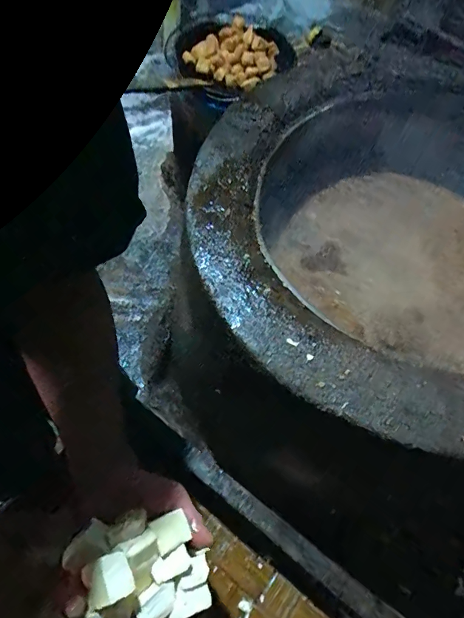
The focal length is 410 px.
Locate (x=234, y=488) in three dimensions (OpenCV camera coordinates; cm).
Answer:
(0.3, 21.3, 48.0)

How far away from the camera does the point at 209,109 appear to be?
105.3cm

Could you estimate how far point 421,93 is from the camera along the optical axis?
1074 mm

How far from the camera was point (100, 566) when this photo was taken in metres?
0.33

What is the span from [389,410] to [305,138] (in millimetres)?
826

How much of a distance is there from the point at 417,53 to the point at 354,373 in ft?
2.83

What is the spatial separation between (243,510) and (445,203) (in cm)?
100.3

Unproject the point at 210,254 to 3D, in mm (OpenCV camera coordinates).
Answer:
(-39, -99, 737)

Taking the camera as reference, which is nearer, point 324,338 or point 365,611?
point 365,611

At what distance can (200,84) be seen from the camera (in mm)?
1030

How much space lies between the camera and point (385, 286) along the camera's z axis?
1.00 m

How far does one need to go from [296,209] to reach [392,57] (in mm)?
488

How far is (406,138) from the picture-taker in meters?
1.23

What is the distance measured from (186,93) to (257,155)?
35.4cm

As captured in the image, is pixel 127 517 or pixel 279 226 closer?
pixel 127 517

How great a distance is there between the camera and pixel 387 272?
1.01m

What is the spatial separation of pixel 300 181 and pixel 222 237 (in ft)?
1.69

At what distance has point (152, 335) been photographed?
4.321ft

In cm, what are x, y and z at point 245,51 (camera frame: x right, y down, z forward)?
(3.6, -70.9, 111.7)

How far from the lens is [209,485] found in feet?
1.58

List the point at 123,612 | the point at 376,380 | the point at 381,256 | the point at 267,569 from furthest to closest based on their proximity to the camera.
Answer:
the point at 381,256
the point at 376,380
the point at 267,569
the point at 123,612

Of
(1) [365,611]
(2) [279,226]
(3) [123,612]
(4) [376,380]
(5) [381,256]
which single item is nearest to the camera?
(3) [123,612]

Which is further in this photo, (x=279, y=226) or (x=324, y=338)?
(x=279, y=226)
